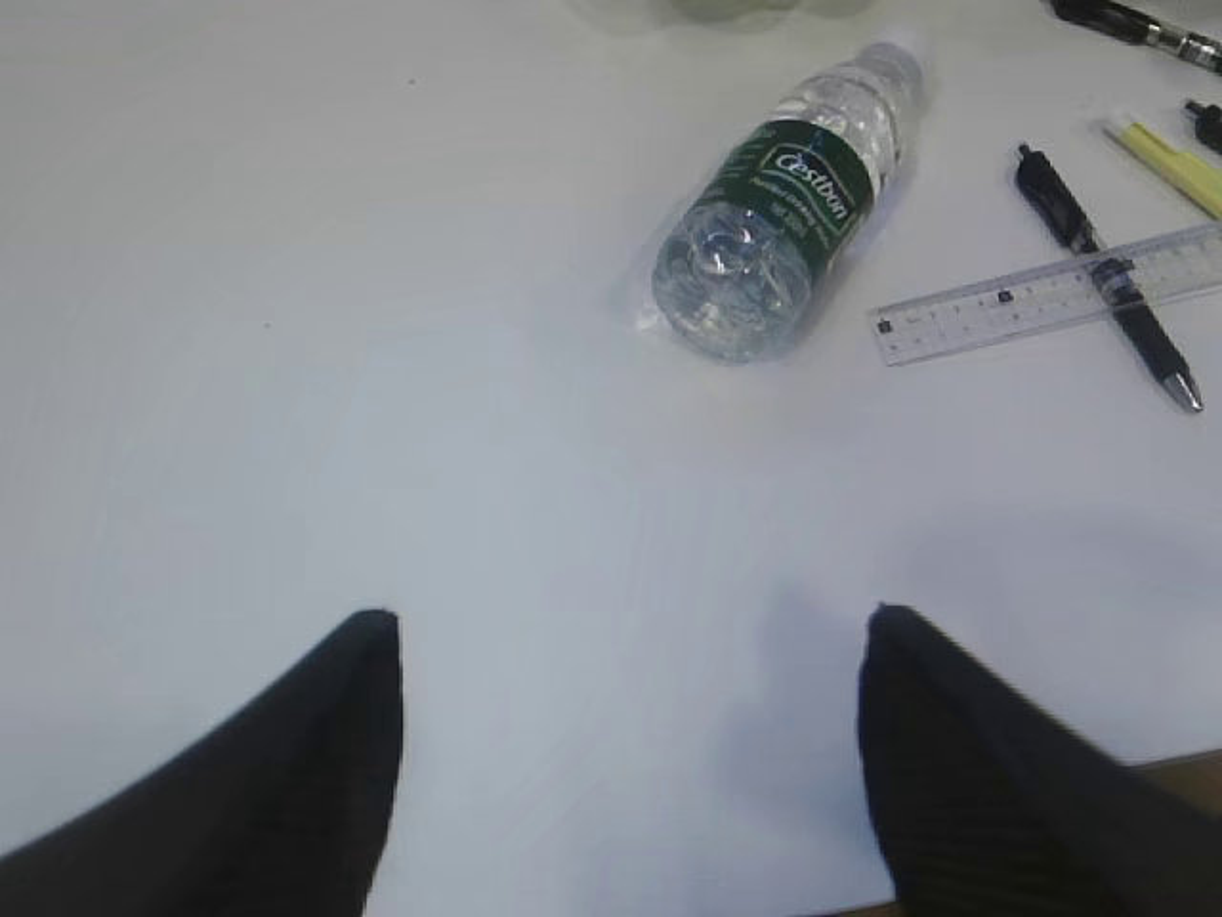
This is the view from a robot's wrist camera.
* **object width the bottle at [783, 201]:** 63 mm
